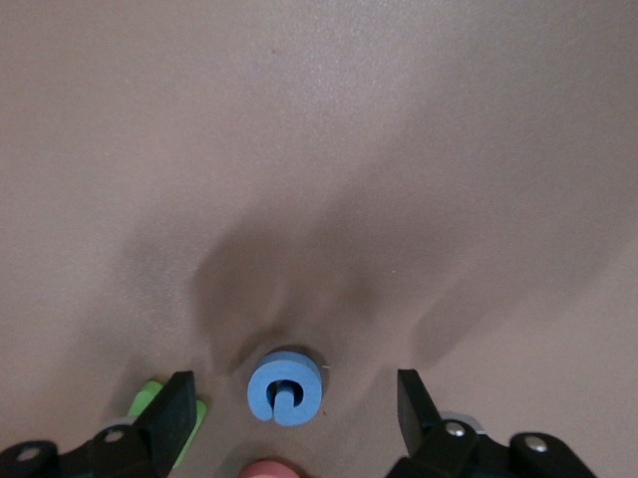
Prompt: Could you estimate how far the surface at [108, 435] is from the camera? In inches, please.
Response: 4.1 inches

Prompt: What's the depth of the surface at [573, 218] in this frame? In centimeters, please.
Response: 15.2 centimeters

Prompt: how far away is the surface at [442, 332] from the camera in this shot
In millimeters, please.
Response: 162 millimeters

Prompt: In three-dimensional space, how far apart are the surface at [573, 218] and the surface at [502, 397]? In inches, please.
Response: 3.3 inches

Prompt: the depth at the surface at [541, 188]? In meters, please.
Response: 0.150 meters

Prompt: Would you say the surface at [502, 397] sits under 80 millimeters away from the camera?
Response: no

